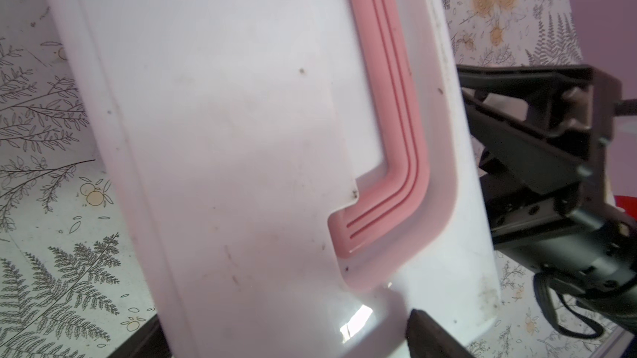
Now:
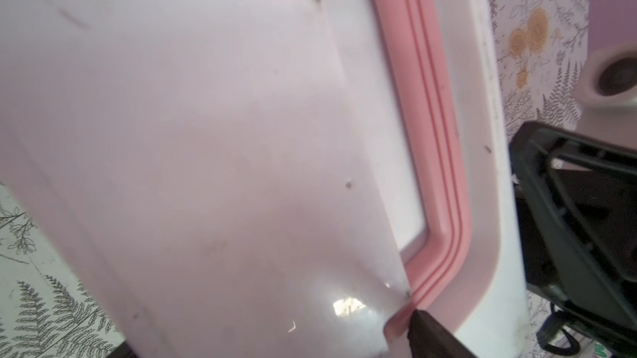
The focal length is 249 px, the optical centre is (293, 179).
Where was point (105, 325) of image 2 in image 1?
[82, 301]
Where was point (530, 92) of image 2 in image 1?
[510, 48]
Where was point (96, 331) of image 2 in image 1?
[74, 307]
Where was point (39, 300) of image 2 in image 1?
[20, 276]
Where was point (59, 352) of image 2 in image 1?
[39, 329]
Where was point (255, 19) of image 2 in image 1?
out of view
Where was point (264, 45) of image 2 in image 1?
out of view
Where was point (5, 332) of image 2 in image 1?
out of view
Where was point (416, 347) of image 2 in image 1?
on the gripper
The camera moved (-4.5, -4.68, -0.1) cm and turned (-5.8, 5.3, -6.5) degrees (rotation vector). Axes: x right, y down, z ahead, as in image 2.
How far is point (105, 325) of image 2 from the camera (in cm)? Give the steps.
In image 1: (82, 301)
Lens distortion: small, but non-square pixels can throw off triangulation
Estimated depth ≈ 16.6 cm
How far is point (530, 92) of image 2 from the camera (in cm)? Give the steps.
In image 1: (510, 48)
Lens distortion: small, but non-square pixels can throw off triangulation
Estimated depth ≈ 30.6 cm
